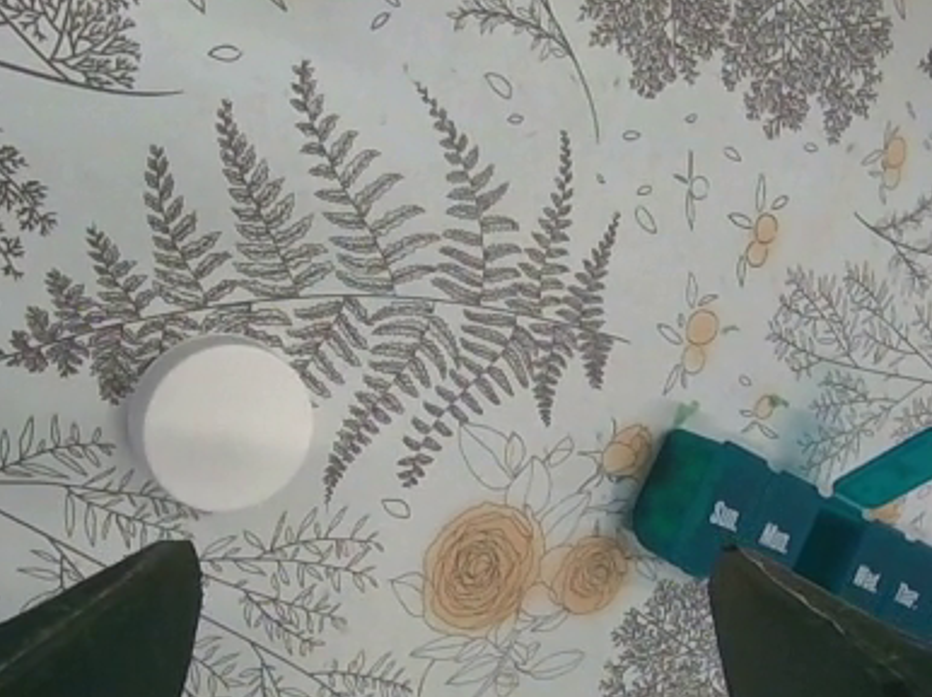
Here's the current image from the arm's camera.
**Question:** the round white cap broader than 6 cm
**Answer:** no

**Question:** How far does the camera sit from the round white cap (cm)? Just the number.
**Answer:** 20.9

